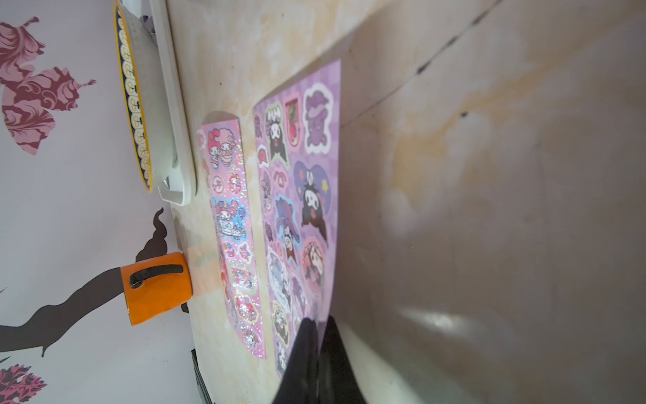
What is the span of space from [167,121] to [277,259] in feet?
0.680

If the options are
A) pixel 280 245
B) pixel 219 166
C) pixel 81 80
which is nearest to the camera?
pixel 280 245

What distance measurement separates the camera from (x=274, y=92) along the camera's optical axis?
111mm

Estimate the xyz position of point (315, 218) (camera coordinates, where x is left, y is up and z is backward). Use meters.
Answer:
(0.003, -0.006, -0.092)

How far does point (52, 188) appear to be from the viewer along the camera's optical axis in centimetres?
36.8

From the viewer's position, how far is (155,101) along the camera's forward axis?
8.81 inches

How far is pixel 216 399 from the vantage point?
0.391m

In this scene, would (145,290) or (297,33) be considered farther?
(145,290)

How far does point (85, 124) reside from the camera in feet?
1.252

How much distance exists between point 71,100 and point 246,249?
45.0 centimetres

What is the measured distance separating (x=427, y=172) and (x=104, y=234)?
562mm

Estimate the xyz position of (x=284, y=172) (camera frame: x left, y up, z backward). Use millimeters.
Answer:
(18, 13, -110)

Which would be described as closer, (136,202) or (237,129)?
(237,129)

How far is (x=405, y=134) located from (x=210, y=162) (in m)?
0.147

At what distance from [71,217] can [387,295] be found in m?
0.546

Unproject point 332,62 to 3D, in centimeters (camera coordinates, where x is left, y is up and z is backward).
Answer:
(-0.3, 4.5, -8.1)

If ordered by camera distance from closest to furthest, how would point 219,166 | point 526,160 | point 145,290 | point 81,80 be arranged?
point 526,160 < point 219,166 < point 145,290 < point 81,80

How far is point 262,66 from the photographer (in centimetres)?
11.5

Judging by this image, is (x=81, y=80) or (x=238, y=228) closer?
(x=238, y=228)

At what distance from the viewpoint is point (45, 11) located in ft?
1.099

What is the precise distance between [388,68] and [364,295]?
7.2 cm

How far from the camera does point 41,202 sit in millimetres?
361

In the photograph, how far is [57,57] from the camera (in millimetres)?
350
